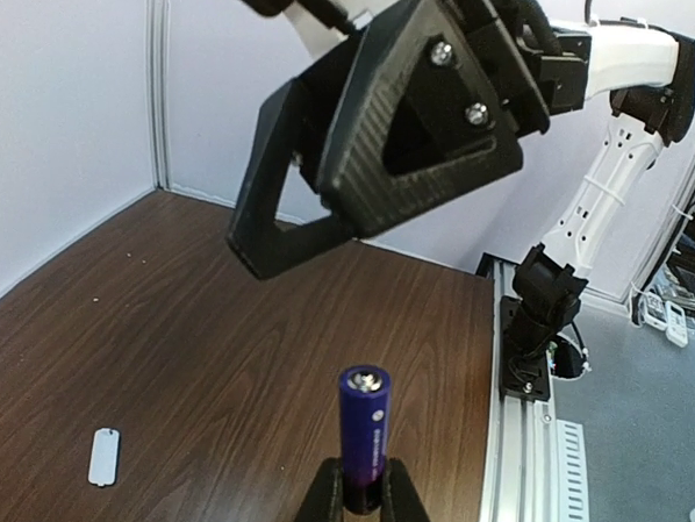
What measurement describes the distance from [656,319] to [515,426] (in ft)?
1.38

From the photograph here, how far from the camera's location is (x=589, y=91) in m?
0.23

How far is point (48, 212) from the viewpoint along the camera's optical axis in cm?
55.1

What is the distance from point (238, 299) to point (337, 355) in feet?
0.53

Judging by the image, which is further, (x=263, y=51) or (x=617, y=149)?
(x=263, y=51)

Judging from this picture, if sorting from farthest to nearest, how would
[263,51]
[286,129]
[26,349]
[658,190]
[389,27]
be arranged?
1. [263,51]
2. [658,190]
3. [26,349]
4. [286,129]
5. [389,27]

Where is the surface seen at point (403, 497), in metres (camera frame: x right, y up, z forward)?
(0.011, -0.049, 0.070)

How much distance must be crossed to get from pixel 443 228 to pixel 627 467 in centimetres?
49.9

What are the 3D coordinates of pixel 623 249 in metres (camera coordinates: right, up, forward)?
(0.499, 0.024, 0.588)

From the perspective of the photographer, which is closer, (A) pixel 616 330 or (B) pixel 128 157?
(A) pixel 616 330

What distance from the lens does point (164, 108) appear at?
0.75m

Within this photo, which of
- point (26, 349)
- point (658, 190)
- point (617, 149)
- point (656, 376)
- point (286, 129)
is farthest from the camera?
point (658, 190)

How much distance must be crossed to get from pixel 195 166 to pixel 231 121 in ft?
0.49

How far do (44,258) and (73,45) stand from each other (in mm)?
371

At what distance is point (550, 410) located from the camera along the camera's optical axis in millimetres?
414

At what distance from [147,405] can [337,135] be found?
39.8 cm

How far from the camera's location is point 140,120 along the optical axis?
0.72 m

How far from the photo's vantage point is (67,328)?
42.5cm

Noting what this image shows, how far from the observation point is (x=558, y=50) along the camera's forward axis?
7.30 inches

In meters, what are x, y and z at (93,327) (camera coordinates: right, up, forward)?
(-0.333, -0.084, 0.435)

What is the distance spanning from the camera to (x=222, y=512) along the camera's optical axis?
0.939 feet

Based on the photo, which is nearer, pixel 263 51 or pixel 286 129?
pixel 286 129

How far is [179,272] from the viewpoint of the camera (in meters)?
0.55
